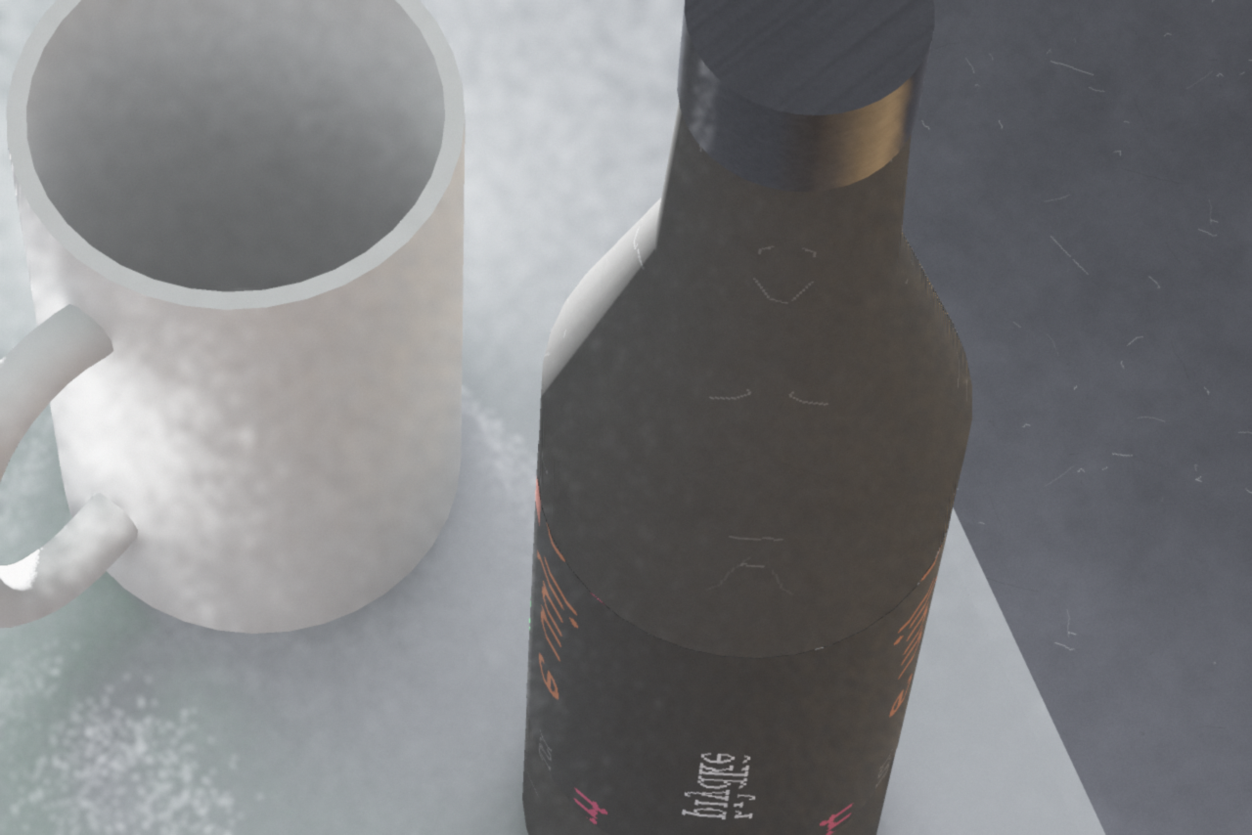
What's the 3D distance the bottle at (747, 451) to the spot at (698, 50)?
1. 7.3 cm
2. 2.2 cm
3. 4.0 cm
1. 7.3 cm

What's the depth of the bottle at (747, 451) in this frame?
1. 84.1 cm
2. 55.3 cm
2. 55.3 cm

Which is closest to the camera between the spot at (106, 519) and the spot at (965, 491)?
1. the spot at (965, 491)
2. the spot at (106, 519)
2. the spot at (106, 519)

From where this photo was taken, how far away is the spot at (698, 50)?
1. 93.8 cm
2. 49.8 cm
2. 49.8 cm

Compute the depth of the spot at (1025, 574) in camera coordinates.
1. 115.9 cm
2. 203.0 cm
2. 203.0 cm

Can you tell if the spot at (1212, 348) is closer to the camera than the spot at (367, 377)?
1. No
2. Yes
1. No

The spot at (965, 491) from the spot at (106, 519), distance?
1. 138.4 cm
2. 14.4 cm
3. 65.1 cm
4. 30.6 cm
1. 138.4 cm

